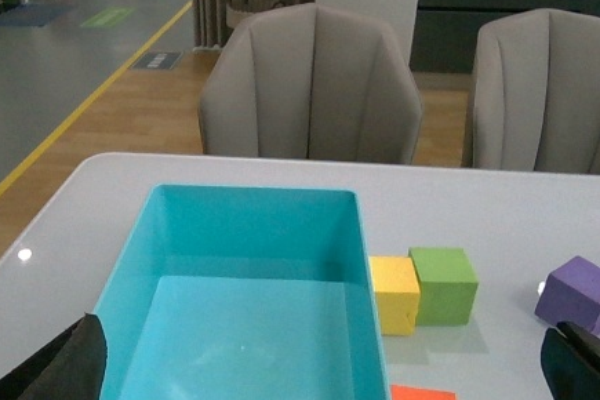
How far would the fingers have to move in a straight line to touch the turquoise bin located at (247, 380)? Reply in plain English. Something like 0.443 m.
